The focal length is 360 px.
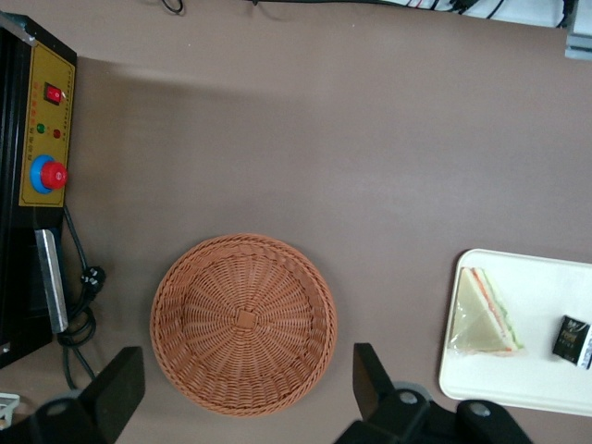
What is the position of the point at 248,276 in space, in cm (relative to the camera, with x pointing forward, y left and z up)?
(60.0, 8.4, -8.2)

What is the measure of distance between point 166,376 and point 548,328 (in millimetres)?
672

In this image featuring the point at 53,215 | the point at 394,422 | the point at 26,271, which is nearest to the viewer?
the point at 394,422

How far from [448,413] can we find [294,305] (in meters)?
0.498

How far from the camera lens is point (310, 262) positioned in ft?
1.832

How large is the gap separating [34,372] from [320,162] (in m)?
0.609

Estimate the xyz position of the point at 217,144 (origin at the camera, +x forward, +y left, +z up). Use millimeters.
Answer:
(609, 137, 139)

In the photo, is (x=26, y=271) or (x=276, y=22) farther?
(x=276, y=22)

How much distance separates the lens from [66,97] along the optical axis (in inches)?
22.57

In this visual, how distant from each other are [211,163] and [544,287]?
616 mm

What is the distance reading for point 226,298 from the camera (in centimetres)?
60.1

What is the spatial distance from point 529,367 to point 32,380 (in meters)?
0.864

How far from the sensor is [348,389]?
62.7 centimetres

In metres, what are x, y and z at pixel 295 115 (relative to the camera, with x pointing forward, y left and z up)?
(0.610, 0.005, 0.190)

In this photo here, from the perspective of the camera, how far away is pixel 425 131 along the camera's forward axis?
614 millimetres

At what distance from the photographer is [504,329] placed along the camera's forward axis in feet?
2.048

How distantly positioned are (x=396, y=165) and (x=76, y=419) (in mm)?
586

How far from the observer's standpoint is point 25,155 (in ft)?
1.634

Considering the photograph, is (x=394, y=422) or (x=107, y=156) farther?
(x=107, y=156)

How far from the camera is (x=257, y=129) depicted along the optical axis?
609 mm

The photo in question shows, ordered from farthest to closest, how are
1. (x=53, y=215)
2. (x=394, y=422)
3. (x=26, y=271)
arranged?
(x=53, y=215)
(x=26, y=271)
(x=394, y=422)

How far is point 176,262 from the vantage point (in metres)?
0.562
